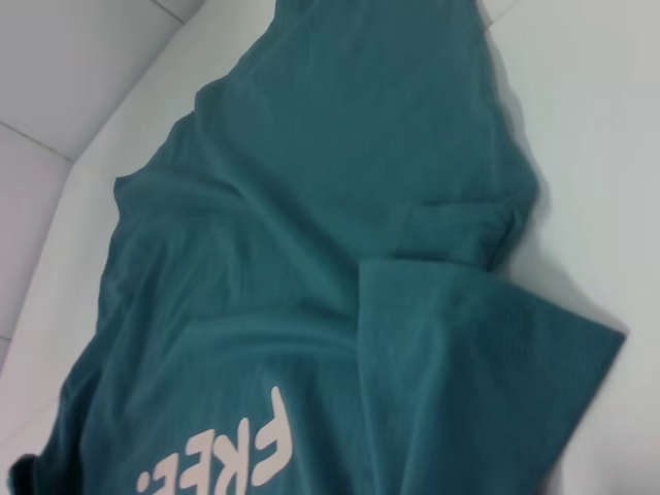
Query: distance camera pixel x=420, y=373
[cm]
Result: ~24.4 cm
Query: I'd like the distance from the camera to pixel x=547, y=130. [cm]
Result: ~28.1 cm
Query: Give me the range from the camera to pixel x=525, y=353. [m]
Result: ~0.224 m
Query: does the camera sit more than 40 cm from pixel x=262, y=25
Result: yep
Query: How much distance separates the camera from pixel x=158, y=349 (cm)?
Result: ~50.2 cm
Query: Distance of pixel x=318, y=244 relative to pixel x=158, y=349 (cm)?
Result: ~20.2 cm
